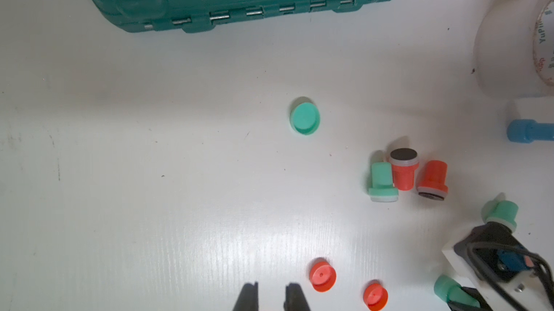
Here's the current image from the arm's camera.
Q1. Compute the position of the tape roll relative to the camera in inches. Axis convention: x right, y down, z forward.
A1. (11.8, -4.2, 10.3)

